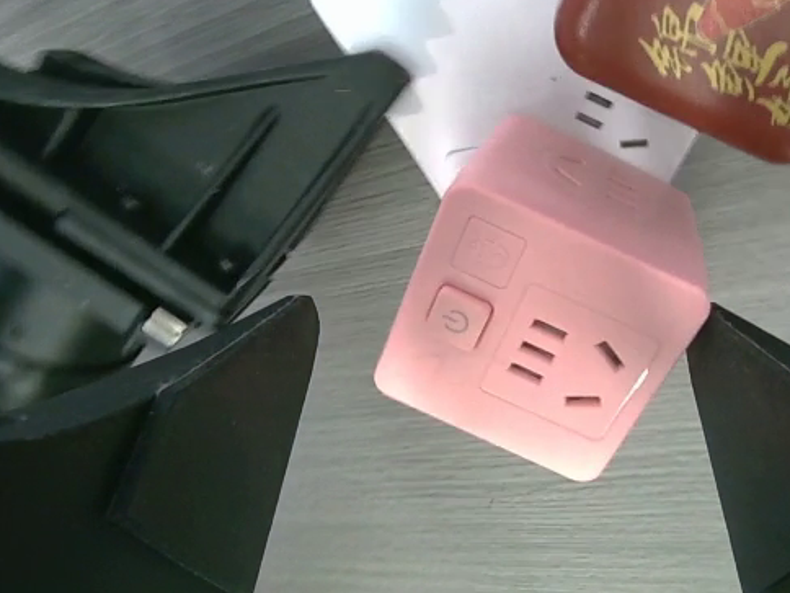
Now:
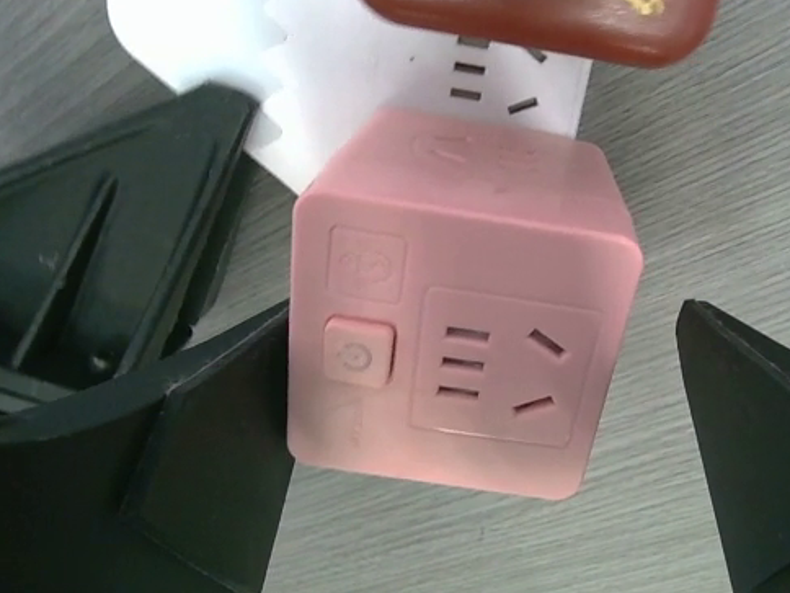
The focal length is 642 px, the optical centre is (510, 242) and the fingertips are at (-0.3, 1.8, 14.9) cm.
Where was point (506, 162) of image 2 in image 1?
[613, 193]
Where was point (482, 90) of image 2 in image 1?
[604, 121]
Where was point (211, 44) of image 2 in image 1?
[388, 19]
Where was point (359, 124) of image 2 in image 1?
[497, 125]
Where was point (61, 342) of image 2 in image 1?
[200, 236]
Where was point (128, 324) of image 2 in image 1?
[255, 238]
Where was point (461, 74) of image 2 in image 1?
[590, 103]
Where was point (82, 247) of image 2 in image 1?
[237, 164]
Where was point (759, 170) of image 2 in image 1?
out of view
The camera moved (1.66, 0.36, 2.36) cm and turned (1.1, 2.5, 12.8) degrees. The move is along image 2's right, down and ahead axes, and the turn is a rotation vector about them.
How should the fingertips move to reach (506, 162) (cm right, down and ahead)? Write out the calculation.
Same point in image 1: (613, 193)
Lens distortion: small
Corrected for the turn = (613, 193) rotated by (-1.1, -2.5, -12.8) degrees = (573, 187)
Parallax in x = 573 - 506 = 67 px
Pixels from centre = 573 - 510 = 63 px
Depth = (focal length * move right - pixels from centre * move ahead) / parallax = (642 * 1.66 - 63 * 2.36) / 67 = (1065.72 - 148.68) / 67 = 917.04 / 67 = 13.7 cm
Right of the camera = (x - centre x) * depth / focal length = (506 - 510) * 13.7 / 642 = -0.1 cm
Down from the camera = (y - centre y) * depth / focal length = (162 - 242) * 13.7 / 642 = -1.7 cm
From the fingertips = (right, down, depth) - fingertips = (-0.1, -1.7, 13.7) - (-0.3, 1.8, 14.9) = (0.2, -3.5, -1.2) cm
If I closed now, would that point be between the fingertips? no
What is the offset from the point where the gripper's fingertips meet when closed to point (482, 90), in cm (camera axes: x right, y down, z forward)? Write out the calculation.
Same point in image 1: (604, 121)
Lens distortion: small
Corrected for the turn = (604, 121) rotated by (-1.1, -2.5, -12.8) degrees = (548, 120)
Parallax in x = 548 - 482 = 66 px
Pixels from centre = 548 - 510 = 38 px
Depth = (focal length * move right - pixels from centre * move ahead) / parallax = (642 * 1.66 - 38 * 2.36) / 66 = (1065.72 - 89.68) / 66 = 976.04 / 66 = 14.8 cm
Right of the camera = (x - centre x) * depth / focal length = (482 - 510) * 14.8 / 642 = -0.6 cm
Down from the camera = (y - centre y) * depth / focal length = (90 - 242) * 14.8 / 642 = -3.5 cm
From the fingertips = (right, down, depth) - fingertips = (-0.6, -3.5, 14.8) - (-0.3, 1.8, 14.9) = (-0.3, -5.3, -0.1) cm
If I closed now, would that point be between the fingertips? no
